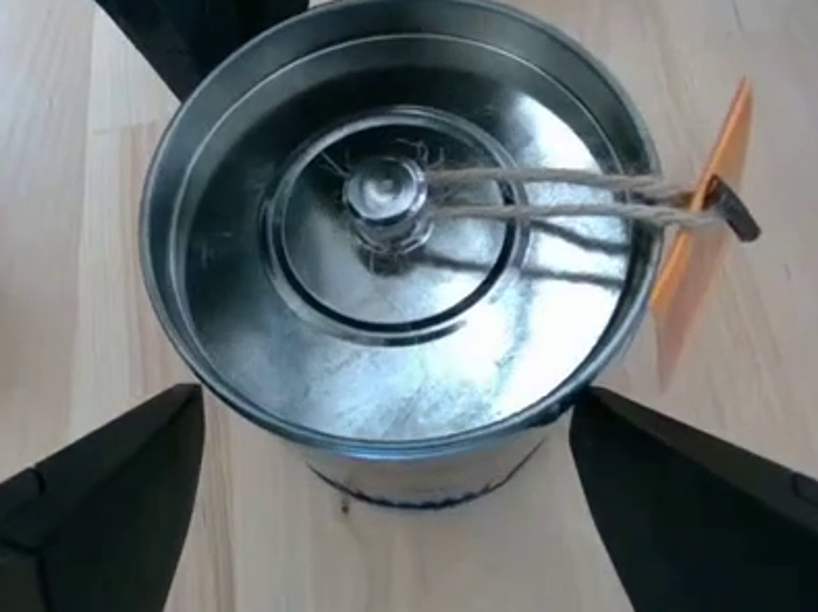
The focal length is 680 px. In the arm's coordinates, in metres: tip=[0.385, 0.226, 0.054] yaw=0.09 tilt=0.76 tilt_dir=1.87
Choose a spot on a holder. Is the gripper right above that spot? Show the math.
Holder: at (395, 243)
Going straight down, the gripper lands at: (396, 414)
Error right in the image ≈ 0.003 m
Error up in the image ≈ 0.022 m
Image right, in the arm's axes = (cos(yaw), sin(yaw)) = (cos(0.09), sin(0.09)) = (0.996, 0.090)
Image up, in the arm's axes = (-sin(yaw), cos(yaw)) = (-0.090, 0.996)
Move = error right * image right + error up * image up = 0.003 * (0.996, 0.090) + 0.022 * (-0.090, 0.996) = (0.001, 0.022) m
Target = tip + move = (0.385, 0.226) + (0.001, 0.022) = (0.386, 0.248) m
Distance to move = sqrt(0.001^2 + 0.022^2) = 0.022 m
Lined up (within 0.02 m)? 0.022 >= 0.02, so no
